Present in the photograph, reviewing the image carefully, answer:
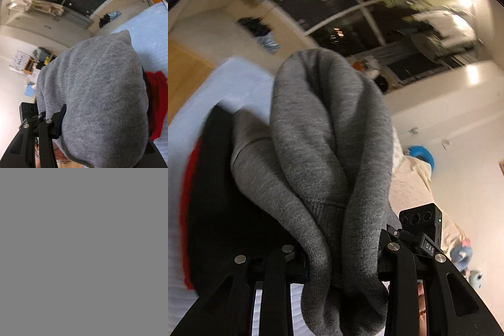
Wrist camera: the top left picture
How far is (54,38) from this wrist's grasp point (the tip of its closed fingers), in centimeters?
159.6

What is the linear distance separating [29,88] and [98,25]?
2390 millimetres

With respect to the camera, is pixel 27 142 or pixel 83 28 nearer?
pixel 27 142

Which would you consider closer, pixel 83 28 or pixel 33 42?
pixel 33 42

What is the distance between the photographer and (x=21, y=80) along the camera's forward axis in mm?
1278

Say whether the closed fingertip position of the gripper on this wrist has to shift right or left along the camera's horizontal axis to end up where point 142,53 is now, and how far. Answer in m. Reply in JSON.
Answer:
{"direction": "right", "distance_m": 0.277}

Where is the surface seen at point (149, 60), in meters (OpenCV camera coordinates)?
(0.284, -0.104, 0.251)

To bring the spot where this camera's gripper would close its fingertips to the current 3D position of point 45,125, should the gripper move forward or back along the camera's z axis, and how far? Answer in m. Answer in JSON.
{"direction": "back", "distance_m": 0.058}

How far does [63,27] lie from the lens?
1498 millimetres

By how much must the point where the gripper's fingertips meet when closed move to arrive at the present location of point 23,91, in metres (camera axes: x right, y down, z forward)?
(-1.220, 0.105, 1.157)

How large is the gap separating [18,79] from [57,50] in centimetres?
101.5

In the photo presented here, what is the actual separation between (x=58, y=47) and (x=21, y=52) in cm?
82.2

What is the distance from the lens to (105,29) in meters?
1.69

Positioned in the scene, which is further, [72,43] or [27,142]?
[72,43]

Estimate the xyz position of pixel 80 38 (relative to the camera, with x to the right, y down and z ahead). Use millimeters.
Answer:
(-80, -1119, 1771)

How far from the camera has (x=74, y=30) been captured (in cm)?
170.8

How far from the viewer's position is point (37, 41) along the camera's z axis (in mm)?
1070

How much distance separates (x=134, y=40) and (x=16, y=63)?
6.096ft

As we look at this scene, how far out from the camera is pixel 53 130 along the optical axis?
66 mm

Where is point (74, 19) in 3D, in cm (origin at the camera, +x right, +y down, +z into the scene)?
(-26.9, -179.1, 166.0)

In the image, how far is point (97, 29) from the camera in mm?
2026

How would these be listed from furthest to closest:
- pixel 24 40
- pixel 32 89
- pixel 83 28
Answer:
pixel 83 28, pixel 32 89, pixel 24 40

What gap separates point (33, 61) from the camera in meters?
1.28

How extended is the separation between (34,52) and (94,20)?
181.6cm

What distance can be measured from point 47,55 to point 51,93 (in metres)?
1.15

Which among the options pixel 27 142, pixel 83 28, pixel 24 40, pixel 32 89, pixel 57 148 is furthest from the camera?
pixel 83 28
